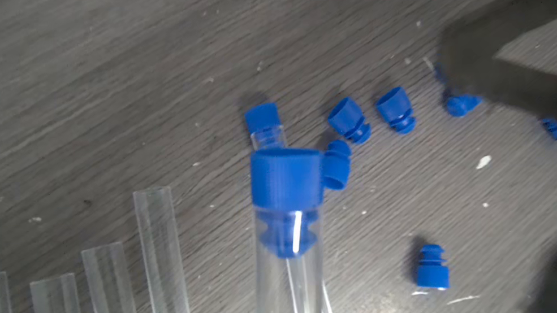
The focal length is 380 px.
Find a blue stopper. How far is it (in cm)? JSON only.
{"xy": [347, 118], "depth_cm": 18.0}
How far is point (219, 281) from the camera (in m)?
0.173
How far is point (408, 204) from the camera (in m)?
0.202
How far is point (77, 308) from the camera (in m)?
0.158
